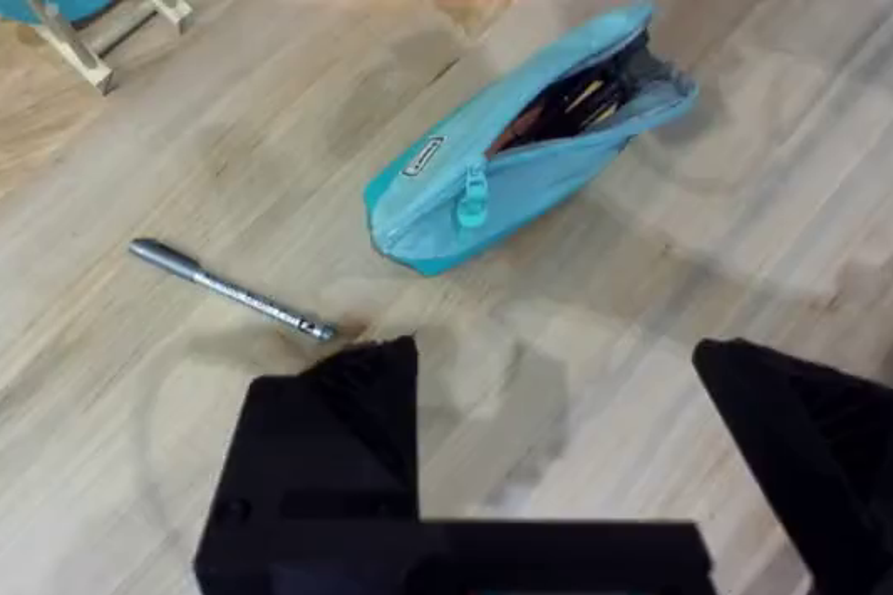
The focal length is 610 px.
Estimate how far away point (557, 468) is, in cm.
42.1
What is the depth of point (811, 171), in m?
0.481
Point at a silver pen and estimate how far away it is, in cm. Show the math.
Pixel: (230, 289)
Opposite edges: (131, 241), (334, 337)
Size in the image = √((334 - 131)² + (337 - 241)²) = 225 px
Actual size ≈ 14.3 cm
Depth = focal length · actual size / size in the image = 610 · 14.3 / 225 = 38.8 cm
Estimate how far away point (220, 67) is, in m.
0.423
